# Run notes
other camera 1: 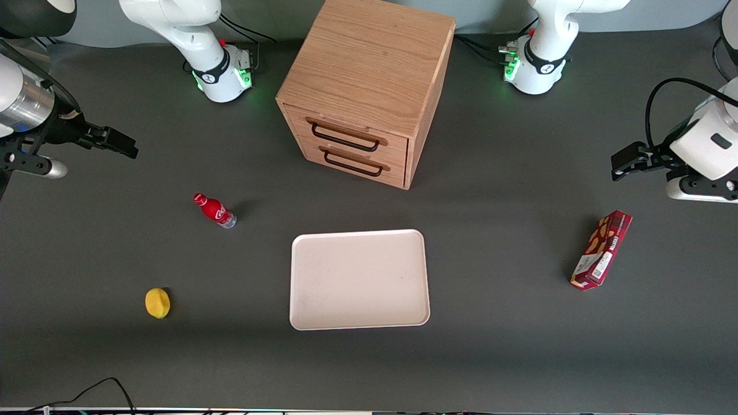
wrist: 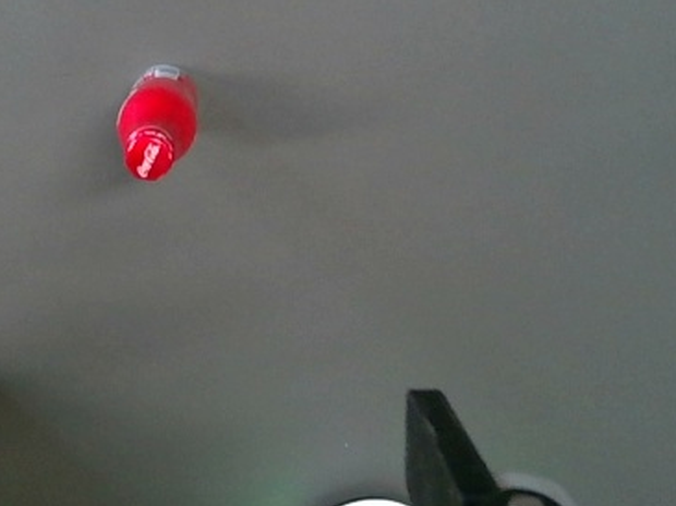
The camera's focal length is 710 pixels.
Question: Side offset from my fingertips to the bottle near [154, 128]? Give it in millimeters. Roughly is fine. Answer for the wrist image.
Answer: 39mm left

